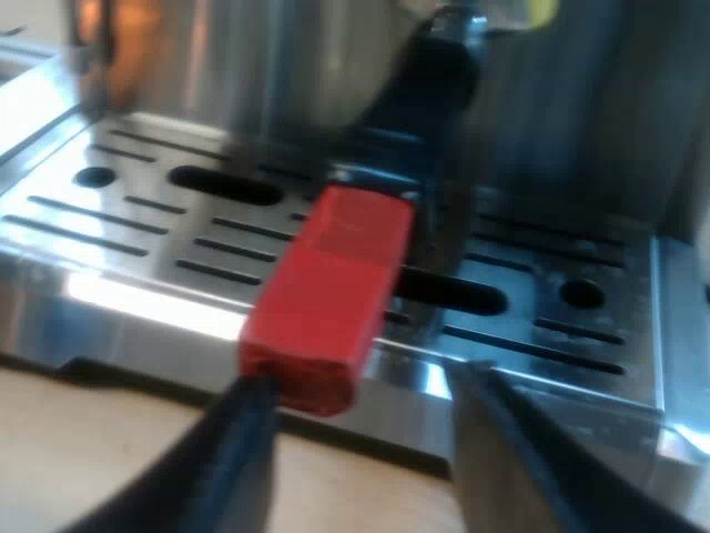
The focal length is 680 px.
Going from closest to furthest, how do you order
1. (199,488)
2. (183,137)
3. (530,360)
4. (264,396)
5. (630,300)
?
(199,488), (264,396), (530,360), (630,300), (183,137)

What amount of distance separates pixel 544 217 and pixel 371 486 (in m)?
0.152

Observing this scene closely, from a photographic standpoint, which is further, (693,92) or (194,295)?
(693,92)

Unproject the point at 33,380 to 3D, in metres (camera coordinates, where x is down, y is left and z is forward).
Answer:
(0.044, 0.144, 0.297)

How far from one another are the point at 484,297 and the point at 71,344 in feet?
0.542

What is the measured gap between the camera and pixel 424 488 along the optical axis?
0.896 ft

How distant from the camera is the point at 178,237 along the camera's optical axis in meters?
0.298

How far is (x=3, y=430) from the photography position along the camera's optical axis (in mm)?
279

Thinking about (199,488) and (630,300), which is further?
(630,300)

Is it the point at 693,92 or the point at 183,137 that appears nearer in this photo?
the point at 693,92

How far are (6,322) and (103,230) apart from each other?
0.057m

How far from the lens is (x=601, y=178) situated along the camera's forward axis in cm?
33.4

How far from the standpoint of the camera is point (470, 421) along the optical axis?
0.114m

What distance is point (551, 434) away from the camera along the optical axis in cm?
9.6

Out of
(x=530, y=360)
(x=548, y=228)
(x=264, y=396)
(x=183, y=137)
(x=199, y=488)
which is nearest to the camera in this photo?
(x=199, y=488)

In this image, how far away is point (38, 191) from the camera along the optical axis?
31.7 centimetres

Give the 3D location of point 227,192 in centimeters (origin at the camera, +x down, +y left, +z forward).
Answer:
(-4.3, 6.9, 34.0)

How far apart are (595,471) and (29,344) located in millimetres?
235

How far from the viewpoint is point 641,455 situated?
0.741ft

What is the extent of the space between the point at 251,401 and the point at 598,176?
26.7cm

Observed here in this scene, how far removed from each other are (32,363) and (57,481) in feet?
0.194

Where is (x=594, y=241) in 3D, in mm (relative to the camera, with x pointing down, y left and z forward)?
(-17, -107, 319)

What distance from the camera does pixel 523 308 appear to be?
0.914 ft
